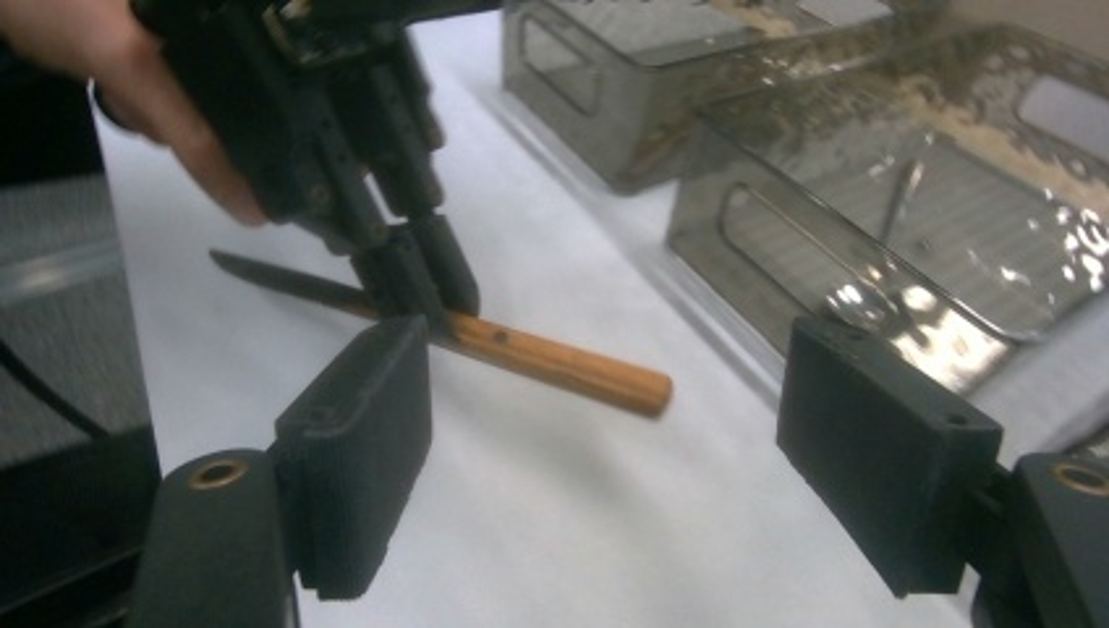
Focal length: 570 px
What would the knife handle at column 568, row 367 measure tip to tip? 0.078 m
